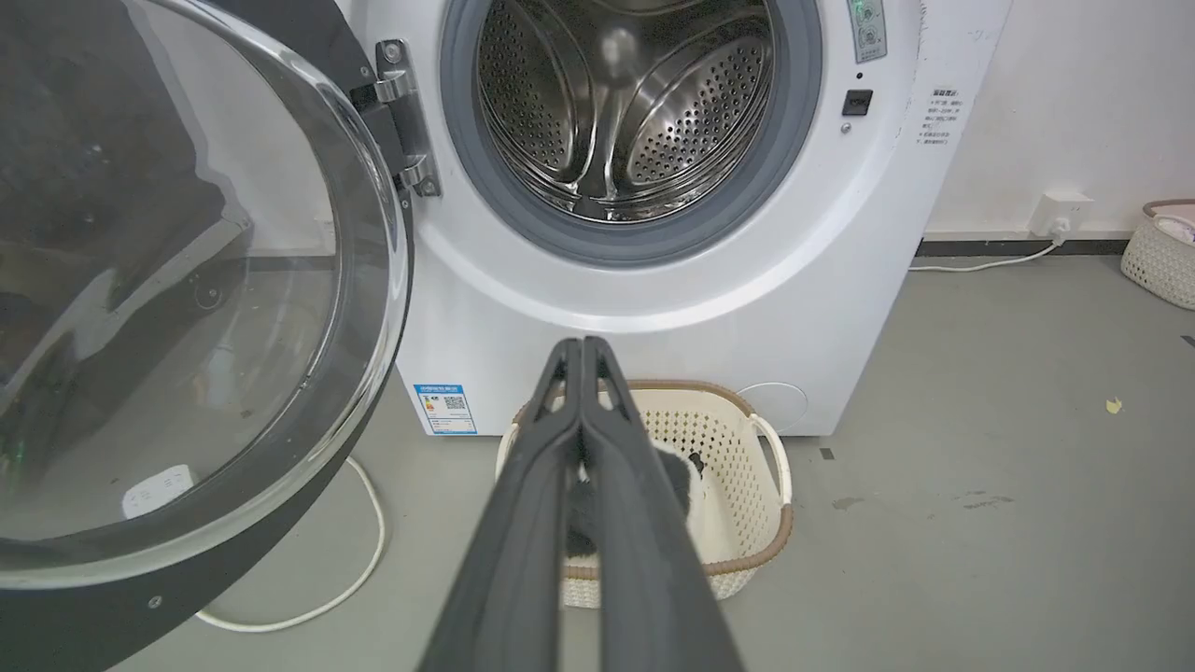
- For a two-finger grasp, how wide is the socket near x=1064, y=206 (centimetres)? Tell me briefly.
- Measured across, the socket near x=1064, y=206 comes to 10.8 centimetres.
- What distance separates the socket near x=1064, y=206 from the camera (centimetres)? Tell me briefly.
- From where the picture was taken, the socket near x=1064, y=206 is about 94.3 centimetres away.
